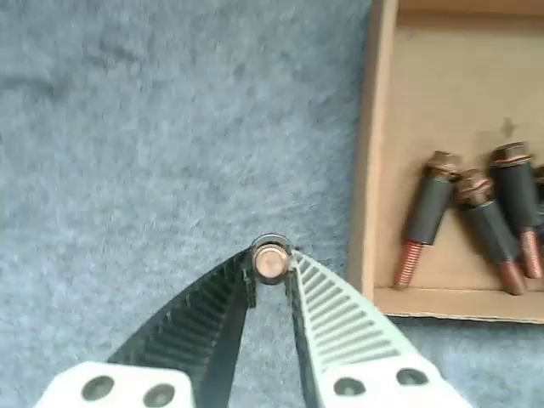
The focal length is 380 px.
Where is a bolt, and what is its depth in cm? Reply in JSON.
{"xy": [443, 166], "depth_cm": 19.6}
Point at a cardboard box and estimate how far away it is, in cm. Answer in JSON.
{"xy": [454, 84], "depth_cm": 20.6}
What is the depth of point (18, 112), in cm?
21.2
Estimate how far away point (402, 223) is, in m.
0.21
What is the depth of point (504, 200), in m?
0.21
